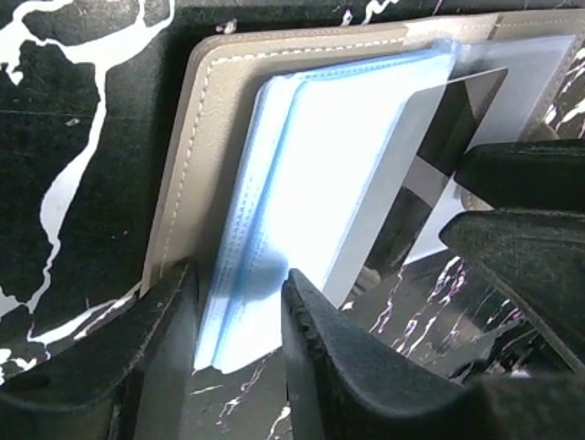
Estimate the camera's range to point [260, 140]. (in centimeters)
12 centimeters
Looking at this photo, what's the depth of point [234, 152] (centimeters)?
12 centimeters
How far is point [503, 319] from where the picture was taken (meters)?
0.44 meters
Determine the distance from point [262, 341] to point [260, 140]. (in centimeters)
7 centimeters
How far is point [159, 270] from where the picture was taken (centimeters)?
14 centimeters
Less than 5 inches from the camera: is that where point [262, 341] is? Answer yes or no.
No
